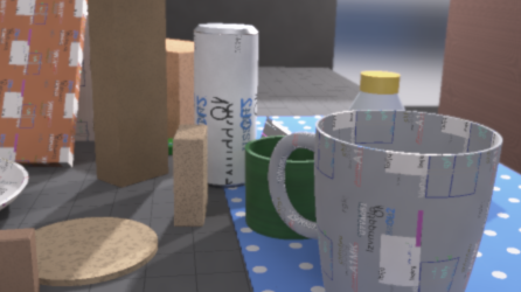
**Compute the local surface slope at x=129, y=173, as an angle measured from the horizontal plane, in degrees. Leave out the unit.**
90

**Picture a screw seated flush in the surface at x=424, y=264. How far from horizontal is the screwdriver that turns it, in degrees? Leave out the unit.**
7

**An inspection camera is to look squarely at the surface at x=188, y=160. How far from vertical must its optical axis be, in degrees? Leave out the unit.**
90

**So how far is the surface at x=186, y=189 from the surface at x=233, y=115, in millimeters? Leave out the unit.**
87

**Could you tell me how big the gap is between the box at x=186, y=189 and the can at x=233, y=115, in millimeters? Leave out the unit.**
30

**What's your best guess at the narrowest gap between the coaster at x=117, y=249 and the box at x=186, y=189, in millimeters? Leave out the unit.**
19

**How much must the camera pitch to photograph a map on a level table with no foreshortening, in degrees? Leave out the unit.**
74

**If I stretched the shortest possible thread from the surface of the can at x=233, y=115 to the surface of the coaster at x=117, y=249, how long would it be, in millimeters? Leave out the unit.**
87

